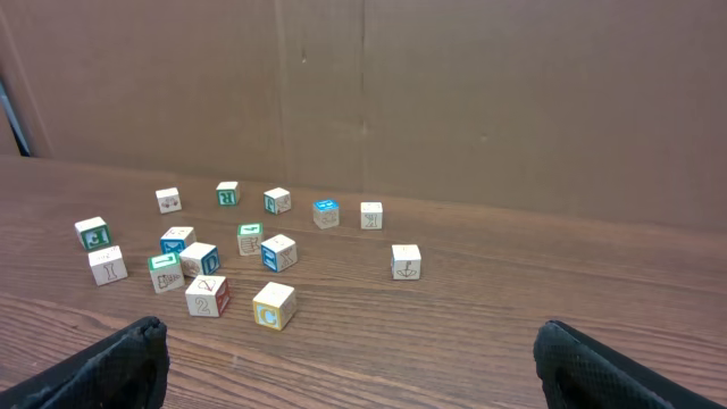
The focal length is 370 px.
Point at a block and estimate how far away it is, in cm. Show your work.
Location: (274, 301)
Edges: (268, 327), (280, 284)
Size in pixels = √((280 − 268)² + (327 − 284)²) = 45 px
True size ≈ 4.1 cm
Distance = focal length × true size ÷ size in pixels = 370 × 4.1 ÷ 45 = 33.7 cm
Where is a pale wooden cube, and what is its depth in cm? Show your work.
Location: (105, 259)
Edges: (102, 249), (112, 281)
Size in pixels = √((112 − 102)² + (281 − 249)²) = 34 px
True size ≈ 3.8 cm
Distance = focal length × true size ÷ size in pixels = 370 × 3.8 ÷ 34 = 41.4 cm
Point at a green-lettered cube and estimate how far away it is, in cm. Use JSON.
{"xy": [92, 228], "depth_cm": 47.0}
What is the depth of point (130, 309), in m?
0.373
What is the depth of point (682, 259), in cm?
45.9
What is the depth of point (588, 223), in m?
0.548
